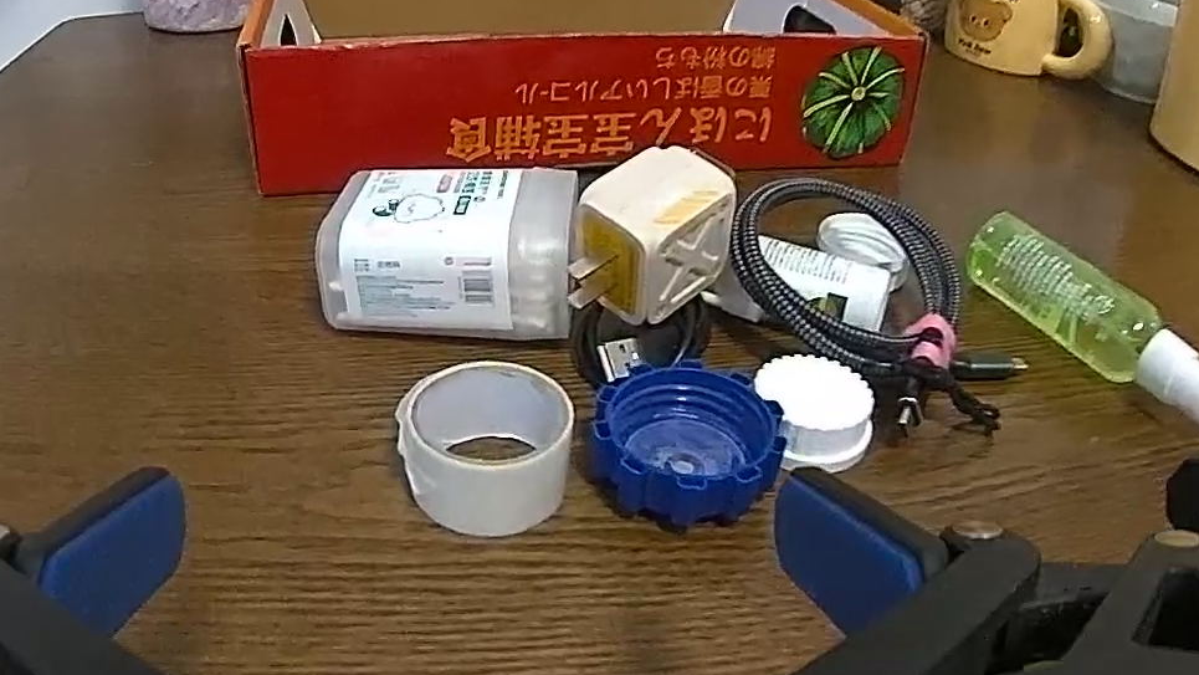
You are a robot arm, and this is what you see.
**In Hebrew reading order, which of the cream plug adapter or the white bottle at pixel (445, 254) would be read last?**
the white bottle

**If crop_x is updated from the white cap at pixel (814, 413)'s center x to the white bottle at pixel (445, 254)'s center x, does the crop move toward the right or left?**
left

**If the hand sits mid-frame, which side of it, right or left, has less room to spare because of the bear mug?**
right

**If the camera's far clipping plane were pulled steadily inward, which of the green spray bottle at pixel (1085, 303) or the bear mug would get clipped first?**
the bear mug

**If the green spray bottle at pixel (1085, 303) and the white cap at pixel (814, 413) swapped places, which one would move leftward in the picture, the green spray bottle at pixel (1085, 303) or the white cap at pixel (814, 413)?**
the green spray bottle

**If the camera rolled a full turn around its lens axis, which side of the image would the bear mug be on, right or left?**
right

